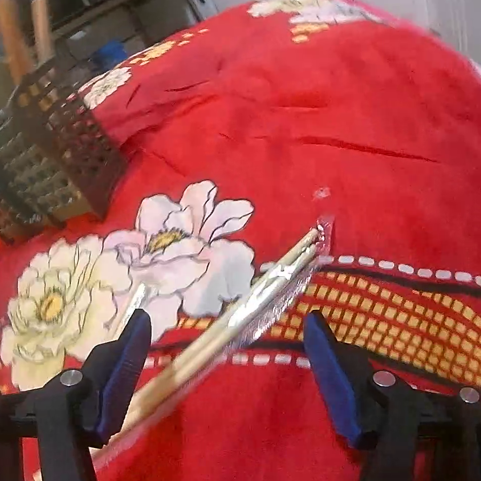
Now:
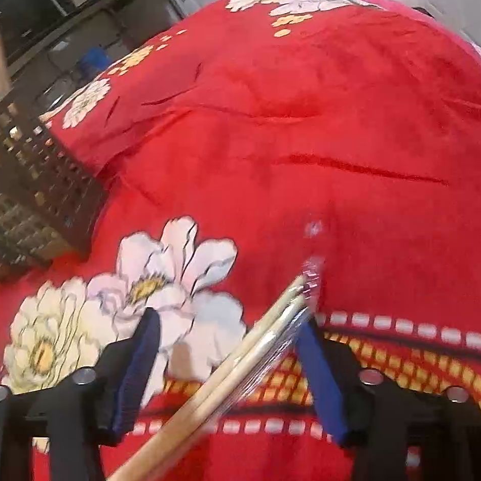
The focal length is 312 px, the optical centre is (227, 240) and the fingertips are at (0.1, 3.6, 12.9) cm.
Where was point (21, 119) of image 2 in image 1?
[57, 85]
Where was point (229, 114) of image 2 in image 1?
[249, 101]
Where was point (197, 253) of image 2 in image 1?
[216, 209]
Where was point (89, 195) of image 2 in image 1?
[111, 163]
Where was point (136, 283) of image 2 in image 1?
[155, 235]
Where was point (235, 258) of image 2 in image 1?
[251, 214]
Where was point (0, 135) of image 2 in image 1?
[38, 95]
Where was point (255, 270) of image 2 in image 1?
[269, 224]
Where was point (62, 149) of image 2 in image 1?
[91, 118]
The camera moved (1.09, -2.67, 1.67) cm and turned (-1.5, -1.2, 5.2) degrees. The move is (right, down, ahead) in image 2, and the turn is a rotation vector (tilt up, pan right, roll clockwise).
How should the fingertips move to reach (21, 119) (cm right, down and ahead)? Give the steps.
Same point in image 1: (57, 85)
Lens distortion: too large to triangulate
Estimated depth ≈ 17.4 cm
Right of the camera ≈ -14.7 cm
Down from the camera ≈ -8.6 cm
From the fingertips = (right, down, depth) − fingertips = (-14.7, -8.6, 17.4) − (0.1, 3.6, 12.9) = (-14.8, -12.2, 4.5) cm
Is that point where the fingertips would close? no
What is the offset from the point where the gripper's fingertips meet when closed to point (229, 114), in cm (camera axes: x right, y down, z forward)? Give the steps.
Same point in image 1: (249, 101)
Lens distortion: too large to triangulate
Estimated depth ≈ 20.1 cm
Right of the camera ≈ 0.1 cm
Down from the camera ≈ -8.6 cm
From the fingertips = (right, down, depth) − fingertips = (0.1, -8.6, 20.1) − (0.1, 3.6, 12.9) = (0.0, -12.2, 7.2) cm
Is that point where the fingertips would close? no
